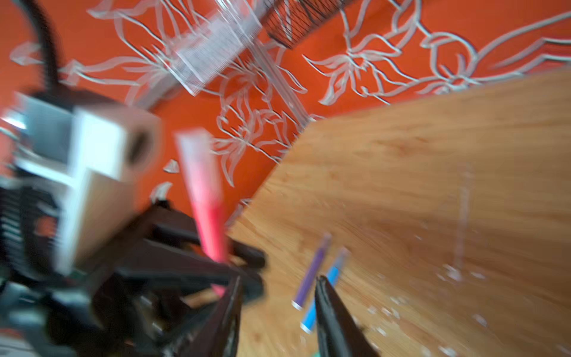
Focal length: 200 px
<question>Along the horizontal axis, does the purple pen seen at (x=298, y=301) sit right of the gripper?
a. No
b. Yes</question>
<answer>b</answer>
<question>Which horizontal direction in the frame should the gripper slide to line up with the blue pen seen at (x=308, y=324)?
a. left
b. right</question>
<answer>b</answer>
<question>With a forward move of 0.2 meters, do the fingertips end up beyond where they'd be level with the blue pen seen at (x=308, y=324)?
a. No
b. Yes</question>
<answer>b</answer>
